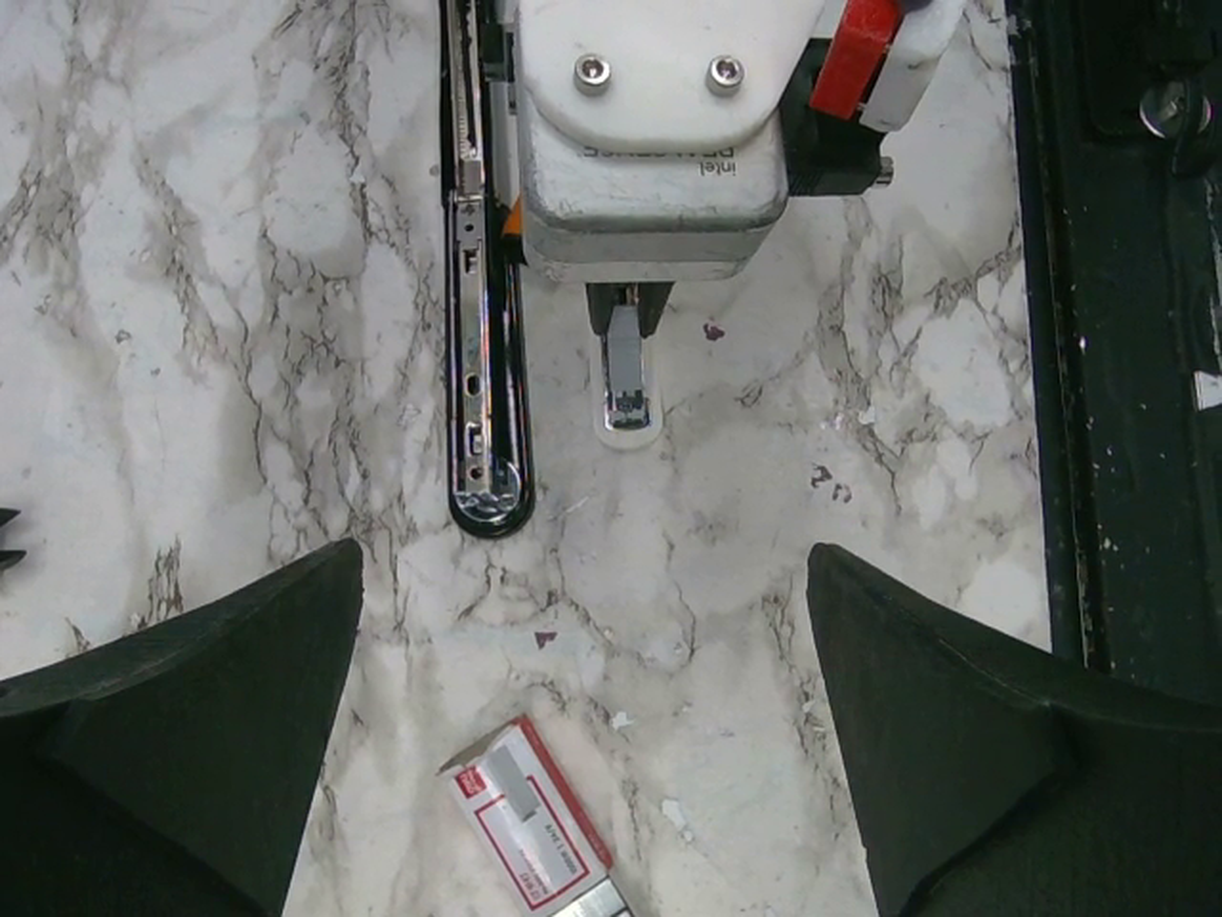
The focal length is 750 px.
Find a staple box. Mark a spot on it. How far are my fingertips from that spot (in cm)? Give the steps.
Where the fingertips would meet: at (583, 562), depth: about 14.9 cm
Staple box: at (526, 831), depth: about 28.4 cm
Ahead = object depth - fingertip depth = 28.4 - 14.9 = 13.5 cm
Right of the fingertips: about -2.8 cm
Down from the fingertips: about 12.0 cm
Total distance = sqrt(ahead^2 + right^2 + down^2) = sqrt(13.5^2 + (-2.8)^2 + 12.0^2) = 18.3 cm
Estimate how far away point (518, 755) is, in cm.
29.0
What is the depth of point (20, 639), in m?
0.327
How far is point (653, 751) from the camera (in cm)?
30.5
